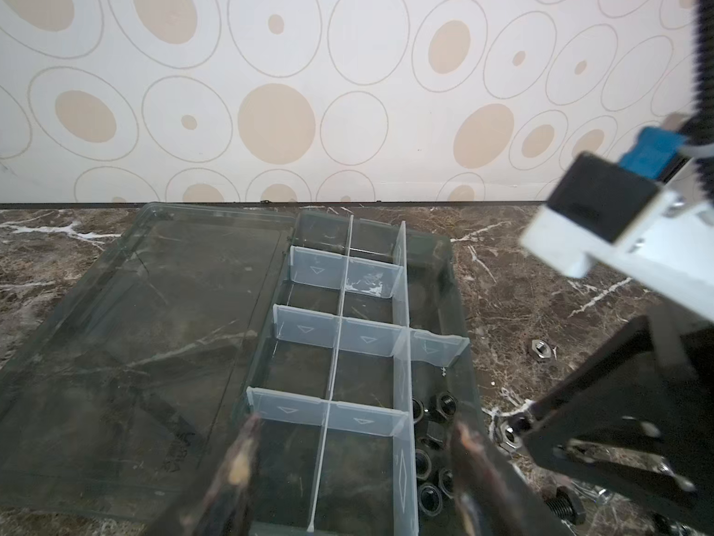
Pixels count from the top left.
Sideways distance, fingertips to the containers @ (361, 375) in cm? Return JSON. Count right as positive.
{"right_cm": 0.7}

In which lateral direction, left or right, does the dividers @ (315, 271) sit relative to the gripper? Return JSON.
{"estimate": "left"}

What is the depth gap between the gripper fingertips and the containers @ (361, 375), along the approach direction only in cm? Return JSON.
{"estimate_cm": 16.6}

